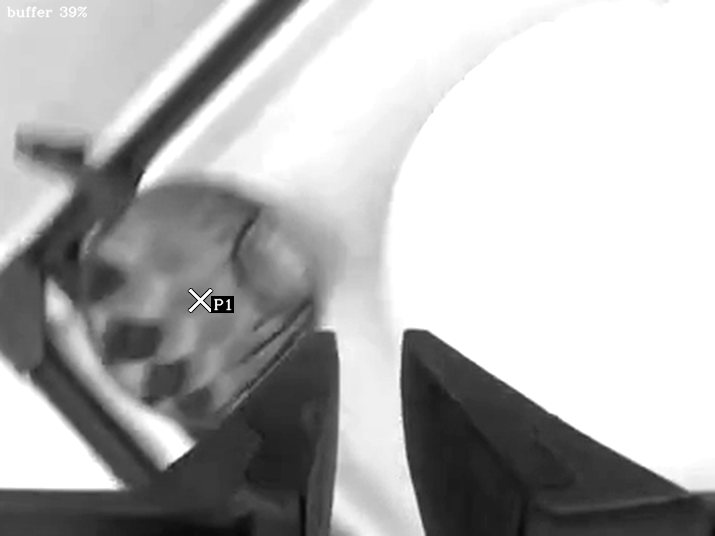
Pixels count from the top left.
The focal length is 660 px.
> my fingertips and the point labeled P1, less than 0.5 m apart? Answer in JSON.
{"estimate": true}
